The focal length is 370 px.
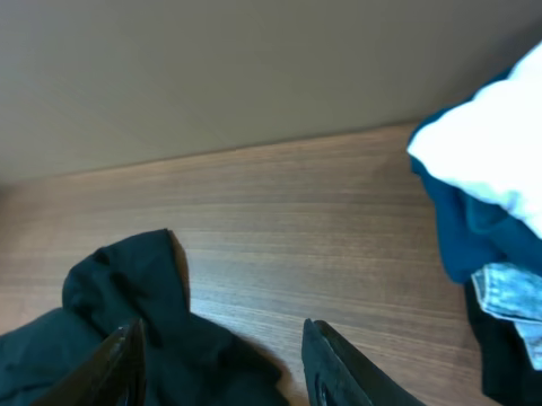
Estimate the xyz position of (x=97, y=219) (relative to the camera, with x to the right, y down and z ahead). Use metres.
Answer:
(-0.303, 0.029, 0.612)

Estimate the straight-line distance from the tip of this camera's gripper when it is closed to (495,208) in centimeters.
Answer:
19.4

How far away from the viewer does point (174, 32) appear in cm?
36.9

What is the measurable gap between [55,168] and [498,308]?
795mm

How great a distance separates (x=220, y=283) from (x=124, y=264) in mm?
161

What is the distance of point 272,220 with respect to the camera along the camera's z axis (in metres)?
0.44

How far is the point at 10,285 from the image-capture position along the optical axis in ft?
2.05

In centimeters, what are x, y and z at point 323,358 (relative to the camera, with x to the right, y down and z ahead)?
(1.1, 3.3, 7.9)

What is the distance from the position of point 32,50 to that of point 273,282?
16.18 inches

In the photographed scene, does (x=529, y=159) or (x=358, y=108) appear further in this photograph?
(x=358, y=108)

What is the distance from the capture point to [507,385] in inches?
9.84

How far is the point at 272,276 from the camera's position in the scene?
40.1cm

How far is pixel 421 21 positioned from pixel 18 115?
60.8cm

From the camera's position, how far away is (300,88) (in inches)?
16.32

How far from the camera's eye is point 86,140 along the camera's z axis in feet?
1.99

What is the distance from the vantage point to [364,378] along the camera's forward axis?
0.07 m

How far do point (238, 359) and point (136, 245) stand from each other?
239mm

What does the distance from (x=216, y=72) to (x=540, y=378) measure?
38.5 cm

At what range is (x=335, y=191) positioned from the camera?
42.7cm

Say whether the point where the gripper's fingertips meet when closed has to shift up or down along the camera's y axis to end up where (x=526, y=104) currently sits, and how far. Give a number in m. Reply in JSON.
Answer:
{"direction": "up", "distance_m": 0.089}

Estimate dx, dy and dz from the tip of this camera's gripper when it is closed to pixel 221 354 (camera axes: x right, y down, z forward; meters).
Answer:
(-0.039, 0.116, 0.264)

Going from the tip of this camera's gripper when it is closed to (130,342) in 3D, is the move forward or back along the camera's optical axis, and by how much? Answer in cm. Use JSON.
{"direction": "back", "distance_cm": 1.9}

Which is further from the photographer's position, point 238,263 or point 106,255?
point 106,255

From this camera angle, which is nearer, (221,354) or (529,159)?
(529,159)

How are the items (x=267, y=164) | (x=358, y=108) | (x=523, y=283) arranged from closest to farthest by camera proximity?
(x=523, y=283)
(x=358, y=108)
(x=267, y=164)

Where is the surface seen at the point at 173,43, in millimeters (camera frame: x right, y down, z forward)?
(-105, -172, 383)

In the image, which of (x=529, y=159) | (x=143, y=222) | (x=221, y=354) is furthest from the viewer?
(x=143, y=222)
